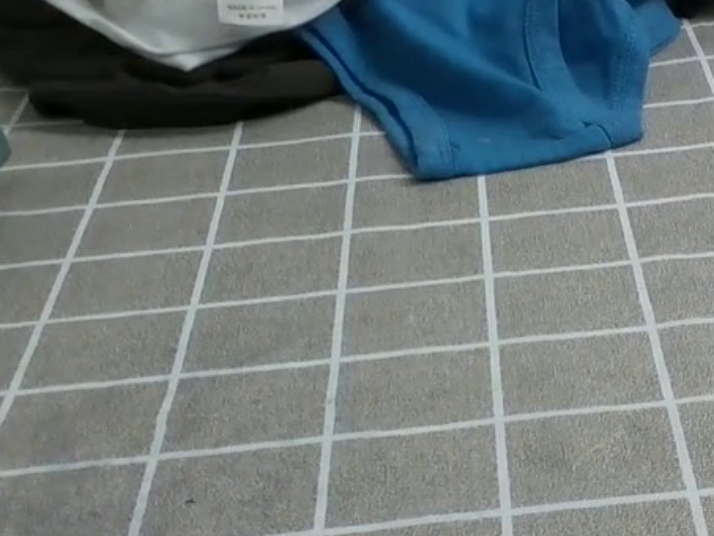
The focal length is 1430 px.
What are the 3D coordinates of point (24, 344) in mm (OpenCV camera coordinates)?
(-102, 24, 459)

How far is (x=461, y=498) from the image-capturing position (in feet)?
1.21

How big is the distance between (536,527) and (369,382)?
0.08 m

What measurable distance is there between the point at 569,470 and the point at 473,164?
0.18 metres

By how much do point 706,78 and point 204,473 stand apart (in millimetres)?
285

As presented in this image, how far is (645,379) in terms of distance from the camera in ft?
1.32

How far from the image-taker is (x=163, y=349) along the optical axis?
0.45m

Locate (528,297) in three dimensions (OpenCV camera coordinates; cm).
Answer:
(5.4, 0.9, 44.7)

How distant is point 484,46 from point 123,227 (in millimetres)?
155

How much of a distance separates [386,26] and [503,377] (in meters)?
0.20

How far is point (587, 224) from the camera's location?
1.574 feet

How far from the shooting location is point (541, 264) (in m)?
0.46

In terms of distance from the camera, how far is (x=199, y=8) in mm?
561

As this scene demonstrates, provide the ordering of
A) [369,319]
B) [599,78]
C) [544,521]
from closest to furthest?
1. [544,521]
2. [369,319]
3. [599,78]

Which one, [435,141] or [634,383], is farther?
[435,141]

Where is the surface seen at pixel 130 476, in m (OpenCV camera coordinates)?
(-0.061, 0.057, 0.395)

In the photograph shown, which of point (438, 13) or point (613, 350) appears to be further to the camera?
point (438, 13)

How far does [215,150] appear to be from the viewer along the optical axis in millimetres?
559

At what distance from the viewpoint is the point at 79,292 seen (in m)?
0.48

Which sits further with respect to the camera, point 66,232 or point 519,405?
point 66,232

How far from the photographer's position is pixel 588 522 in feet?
1.16

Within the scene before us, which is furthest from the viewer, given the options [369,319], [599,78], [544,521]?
[599,78]

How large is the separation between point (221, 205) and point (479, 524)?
20.0 cm
